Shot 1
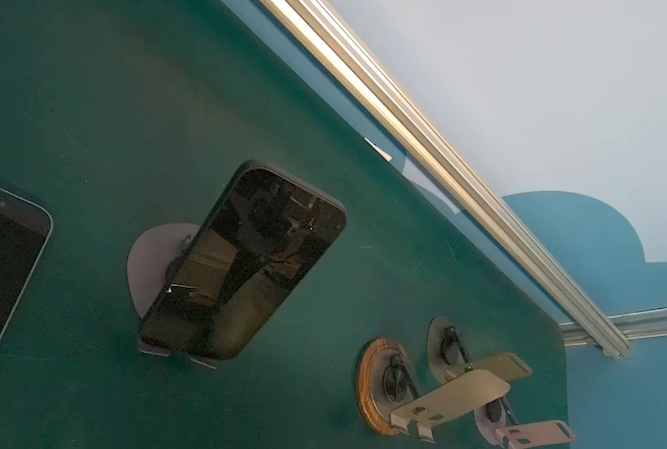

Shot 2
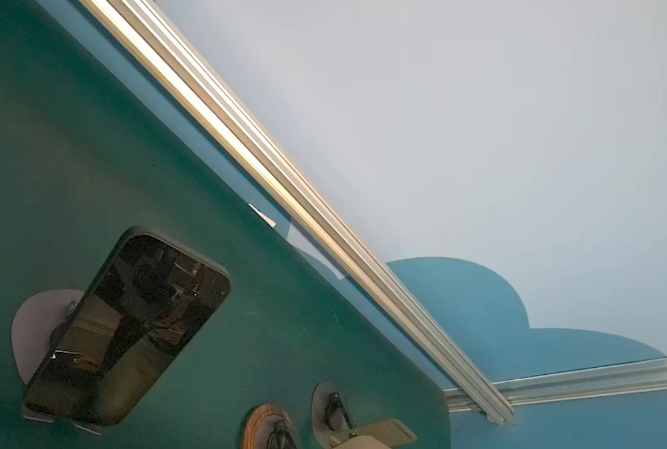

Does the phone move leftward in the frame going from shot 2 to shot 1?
No.
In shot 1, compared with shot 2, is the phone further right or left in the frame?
Right.
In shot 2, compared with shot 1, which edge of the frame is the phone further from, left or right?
Right.
